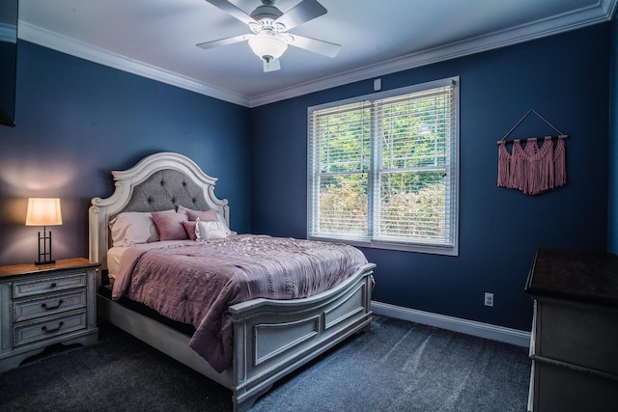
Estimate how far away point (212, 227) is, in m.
3.410
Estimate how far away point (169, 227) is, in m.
3.291
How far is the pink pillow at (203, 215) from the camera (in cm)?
365.0
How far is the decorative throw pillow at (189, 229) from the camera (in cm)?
334.2
